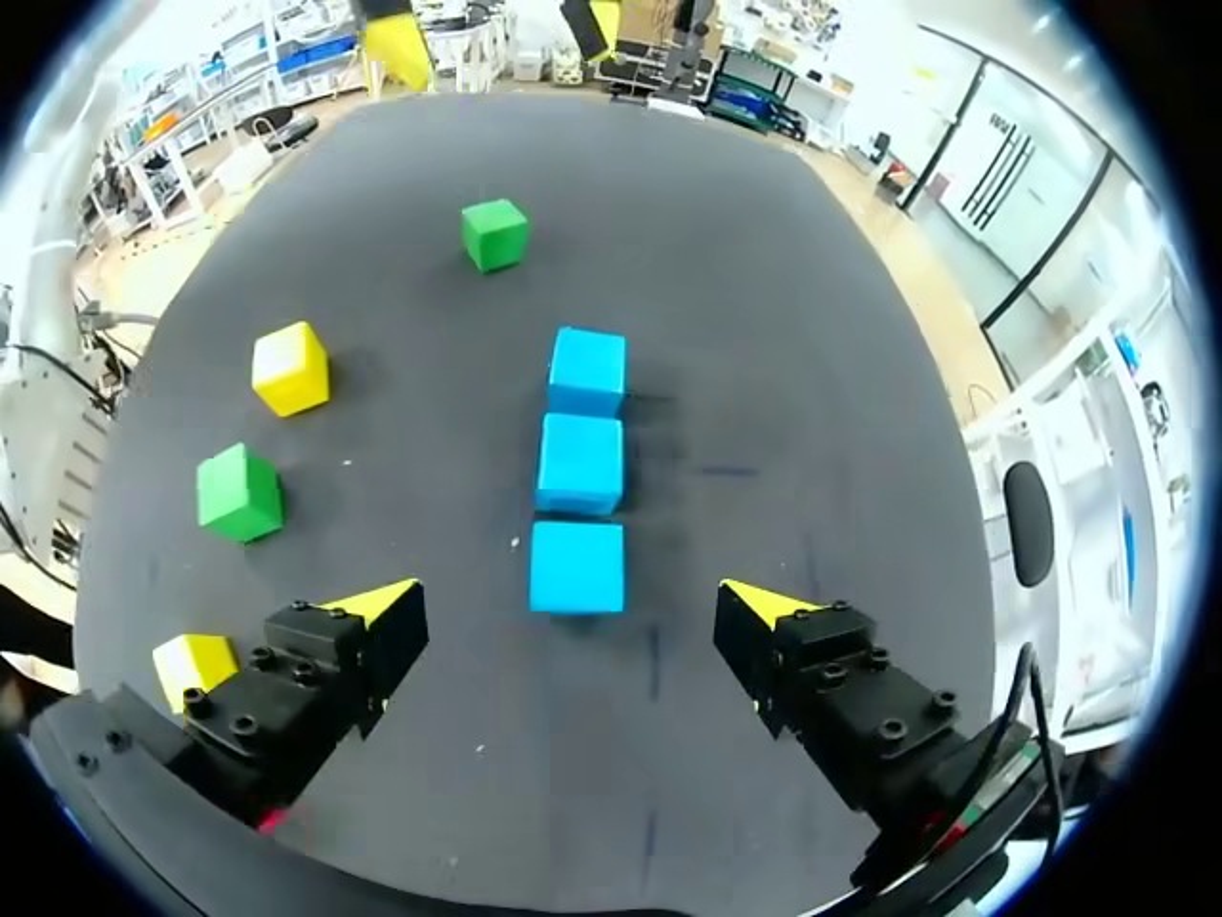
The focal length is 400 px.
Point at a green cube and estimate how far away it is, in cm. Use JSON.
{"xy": [493, 228], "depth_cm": 19.6}
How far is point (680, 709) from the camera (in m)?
0.135
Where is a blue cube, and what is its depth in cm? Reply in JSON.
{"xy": [575, 554], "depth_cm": 13.0}
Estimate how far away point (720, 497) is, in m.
0.177
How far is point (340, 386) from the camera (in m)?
0.175
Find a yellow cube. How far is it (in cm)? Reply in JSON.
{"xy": [291, 381], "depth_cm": 14.6}
